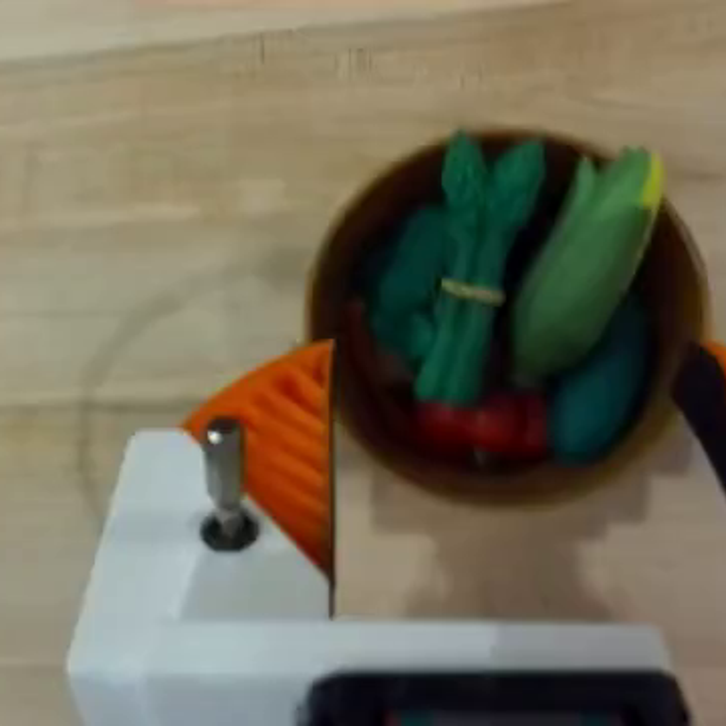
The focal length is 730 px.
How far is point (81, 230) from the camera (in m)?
0.392
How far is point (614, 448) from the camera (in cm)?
28.7
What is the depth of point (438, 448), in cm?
31.5
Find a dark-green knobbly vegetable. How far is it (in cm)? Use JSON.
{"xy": [599, 386], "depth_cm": 29.0}
